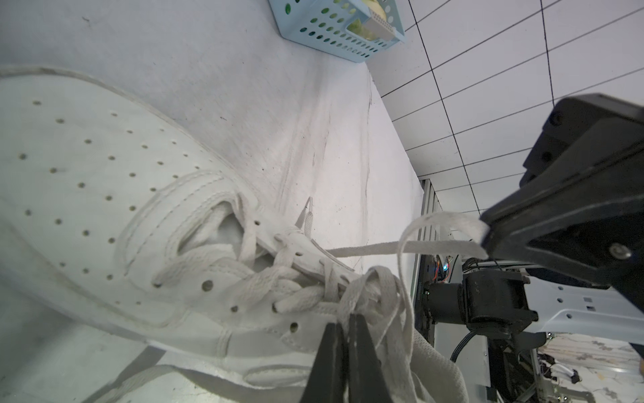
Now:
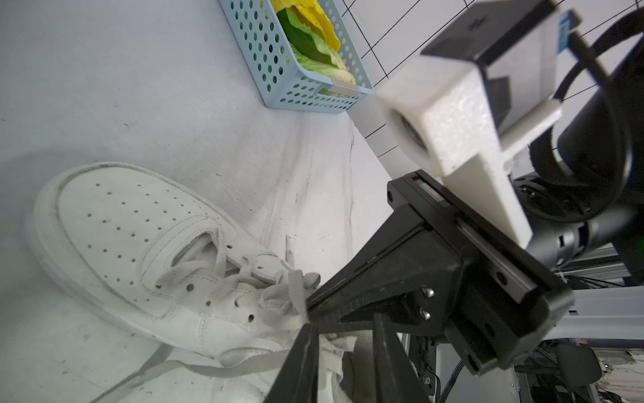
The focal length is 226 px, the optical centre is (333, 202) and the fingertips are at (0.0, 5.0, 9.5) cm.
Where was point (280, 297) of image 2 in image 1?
[332, 298]
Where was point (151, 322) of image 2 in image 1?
[144, 331]
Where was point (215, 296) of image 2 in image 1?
[247, 299]
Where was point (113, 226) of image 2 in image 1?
[72, 180]
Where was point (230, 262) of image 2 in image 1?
[260, 246]
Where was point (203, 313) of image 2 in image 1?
[227, 323]
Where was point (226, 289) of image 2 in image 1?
[263, 289]
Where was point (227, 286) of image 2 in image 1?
[265, 285]
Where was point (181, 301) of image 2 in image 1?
[193, 305]
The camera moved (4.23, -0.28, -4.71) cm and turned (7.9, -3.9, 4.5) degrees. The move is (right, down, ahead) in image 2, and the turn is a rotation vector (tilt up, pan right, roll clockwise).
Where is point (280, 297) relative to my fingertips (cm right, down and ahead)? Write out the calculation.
In image 1: (332, 298)
Lens distortion: small
With the camera's turn undone = (332, 298) rotated by (-7.9, 3.9, -4.5) degrees = (357, 337)
Shift in x = 357 - 280 = 77 px
Pixels from centre = 357 - 333 = 24 px
Depth = (focal length × move right - pixels from centre × move ahead) / shift = (226 × 4.23 - 24 × (-4.71)) / 77 = (955.98 - (-113.04)) / 77 = 1069.02 / 77 = 13.9 cm
Right of the camera ≈ -3.3 cm
Down from the camera ≈ 5.4 cm
Offset = (right, down, depth) - fingertips = (-3.3, 5.4, 13.9) - (0.0, 5.0, 9.5) = (-3.3, 0.4, 4.4) cm
Would closing now pinch that exact spot? no
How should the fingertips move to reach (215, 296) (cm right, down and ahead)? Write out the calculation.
In image 1: (247, 299)
Lens distortion: small
With the camera's turn undone = (247, 299) rotated by (-7.9, 3.9, -4.5) degrees = (268, 342)
Shift in x = 268 - 215 = 53 px
Pixels from centre = 268 - 333 = -65 px
Depth = (focal length × move right - pixels from centre × move ahead) / shift = (226 × 4.23 - (-65) × (-4.71)) / 53 = (955.98 - 306.15) / 53 = 649.83 / 53 = 12.3 cm
Right of the camera ≈ -6.4 cm
Down from the camera ≈ 4.8 cm
Offset = (right, down, depth) - fingertips = (-6.4, 4.8, 12.3) - (0.0, 5.0, 9.5) = (-6.4, -0.2, 2.8) cm
Would closing now pinch that exact spot? no
